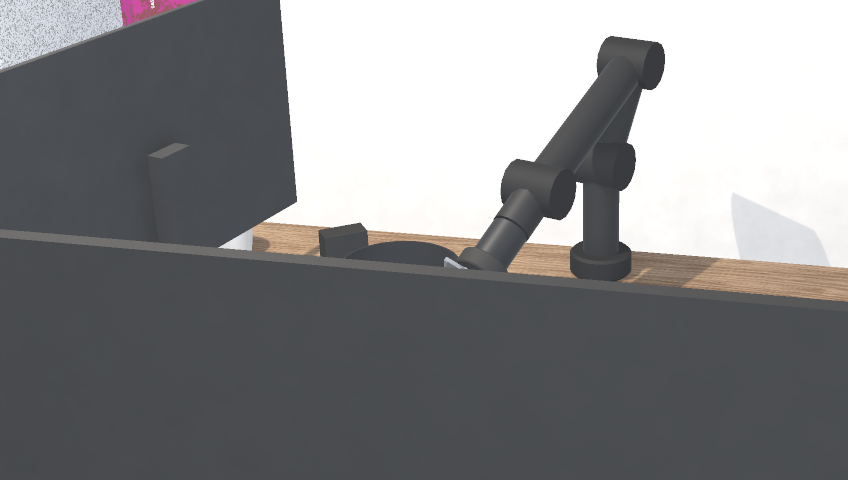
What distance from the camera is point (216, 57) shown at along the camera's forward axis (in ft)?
6.18

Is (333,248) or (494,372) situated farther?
(333,248)

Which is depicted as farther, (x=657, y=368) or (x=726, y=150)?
(x=726, y=150)

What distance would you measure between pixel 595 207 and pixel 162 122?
2.065 ft

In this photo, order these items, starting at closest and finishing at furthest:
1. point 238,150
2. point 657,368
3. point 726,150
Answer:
point 657,368
point 238,150
point 726,150

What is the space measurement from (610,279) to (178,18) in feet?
2.37

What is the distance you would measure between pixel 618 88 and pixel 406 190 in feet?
2.00

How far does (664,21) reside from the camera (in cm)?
220.8

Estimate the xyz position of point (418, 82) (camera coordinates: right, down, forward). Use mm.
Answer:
(-9, -269, 2372)

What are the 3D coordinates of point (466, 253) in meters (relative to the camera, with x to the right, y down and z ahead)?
(0.054, 0.017, 1.764)

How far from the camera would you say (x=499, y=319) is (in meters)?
1.31

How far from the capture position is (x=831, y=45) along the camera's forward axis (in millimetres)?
2147

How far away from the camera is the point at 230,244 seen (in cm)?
214.1

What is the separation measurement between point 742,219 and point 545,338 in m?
1.09

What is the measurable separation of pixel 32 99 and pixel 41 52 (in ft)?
5.45

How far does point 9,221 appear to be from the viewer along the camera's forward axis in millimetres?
1613

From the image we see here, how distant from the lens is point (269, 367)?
140.9cm

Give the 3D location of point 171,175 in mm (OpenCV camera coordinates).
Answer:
(-328, -84, 1805)

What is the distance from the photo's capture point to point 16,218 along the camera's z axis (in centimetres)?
162.1

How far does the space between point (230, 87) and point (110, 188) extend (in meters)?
0.26

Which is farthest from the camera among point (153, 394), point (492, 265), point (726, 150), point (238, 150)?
point (726, 150)

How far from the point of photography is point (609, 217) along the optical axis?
2014mm
